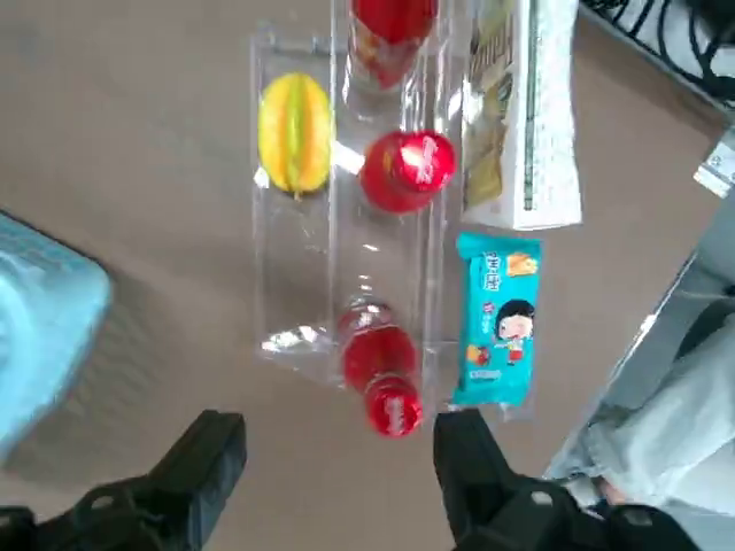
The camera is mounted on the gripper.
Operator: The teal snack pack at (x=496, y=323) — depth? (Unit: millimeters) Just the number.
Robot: 296
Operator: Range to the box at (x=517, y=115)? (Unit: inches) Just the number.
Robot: 8.5
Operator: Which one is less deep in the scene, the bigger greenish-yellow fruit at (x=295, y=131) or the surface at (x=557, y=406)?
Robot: bigger greenish-yellow fruit at (x=295, y=131)
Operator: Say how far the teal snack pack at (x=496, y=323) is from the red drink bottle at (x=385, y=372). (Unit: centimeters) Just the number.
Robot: 9.3
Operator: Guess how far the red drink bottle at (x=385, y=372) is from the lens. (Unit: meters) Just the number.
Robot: 0.247
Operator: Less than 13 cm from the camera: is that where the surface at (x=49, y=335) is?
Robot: no
